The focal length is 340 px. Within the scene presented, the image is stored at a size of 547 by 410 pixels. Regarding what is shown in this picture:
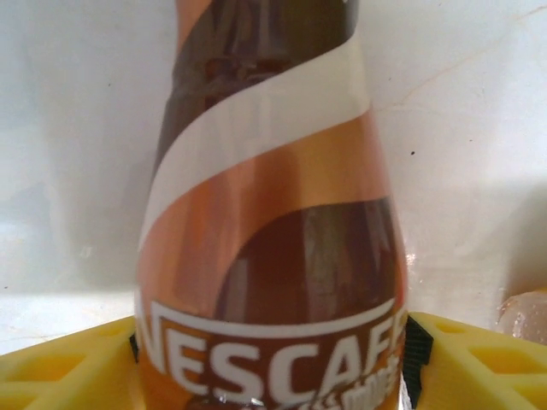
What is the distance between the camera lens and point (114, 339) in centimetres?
7.5

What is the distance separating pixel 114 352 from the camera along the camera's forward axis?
0.07 metres

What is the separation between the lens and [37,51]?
80 millimetres

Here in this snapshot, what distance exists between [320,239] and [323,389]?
23 millimetres

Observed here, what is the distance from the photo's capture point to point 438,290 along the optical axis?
4.57 inches

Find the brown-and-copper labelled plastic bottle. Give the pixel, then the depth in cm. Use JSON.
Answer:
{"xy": [273, 214], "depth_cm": 4.7}

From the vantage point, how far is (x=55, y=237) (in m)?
0.10

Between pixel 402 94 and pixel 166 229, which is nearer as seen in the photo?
pixel 166 229

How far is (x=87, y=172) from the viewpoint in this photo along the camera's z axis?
0.09 meters

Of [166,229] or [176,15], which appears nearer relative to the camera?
[166,229]

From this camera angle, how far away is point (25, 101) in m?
0.08

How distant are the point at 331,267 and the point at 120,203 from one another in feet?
0.23

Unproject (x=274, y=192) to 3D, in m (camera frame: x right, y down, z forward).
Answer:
(0.000, -0.002, 0.047)

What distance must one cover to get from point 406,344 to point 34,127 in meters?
0.11

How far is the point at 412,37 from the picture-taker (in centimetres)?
8.6

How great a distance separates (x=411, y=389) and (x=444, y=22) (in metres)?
0.09

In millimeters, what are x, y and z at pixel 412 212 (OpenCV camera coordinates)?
(43, 2, 104)
